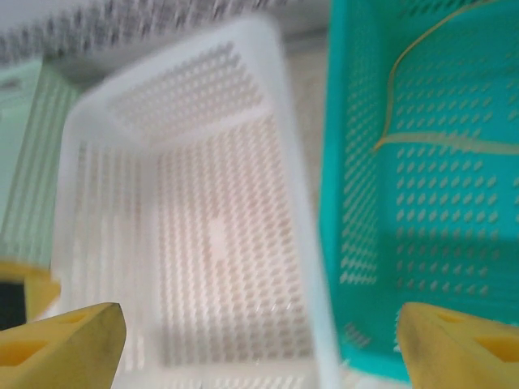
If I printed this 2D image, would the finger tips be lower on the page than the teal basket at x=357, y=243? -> yes
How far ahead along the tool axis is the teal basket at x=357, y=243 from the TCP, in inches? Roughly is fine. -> 5 inches
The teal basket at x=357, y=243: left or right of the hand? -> right
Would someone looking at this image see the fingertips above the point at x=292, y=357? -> yes
